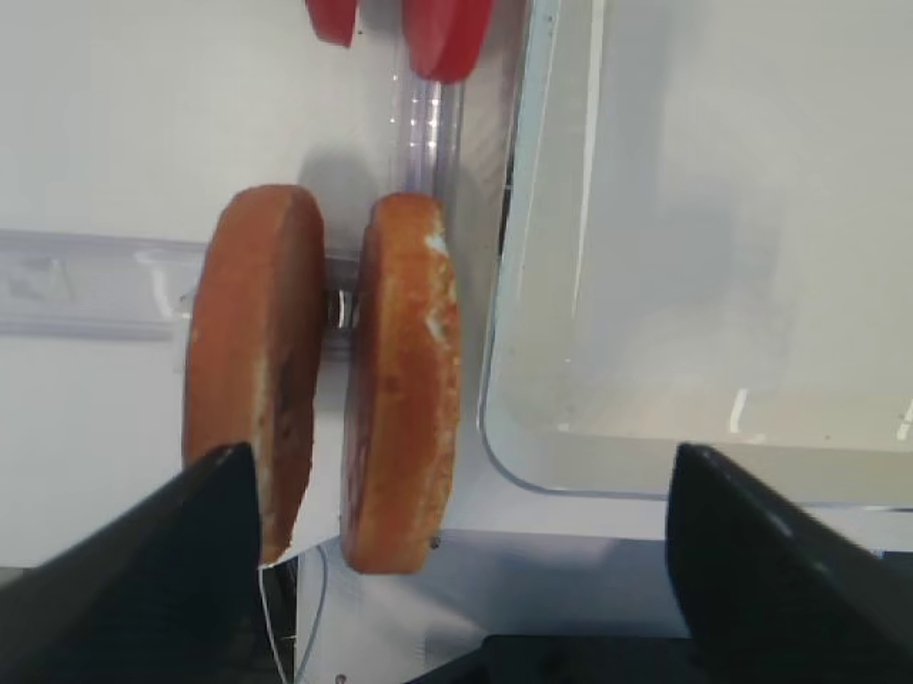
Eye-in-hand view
Teleop check — nudging the hand 8 cm forward, would it still be short of the white tray at column 705, row 285? -> Yes.
Looking at the image, is the white tray at column 705, row 285 situated on the gripper's left or right? -> Right.
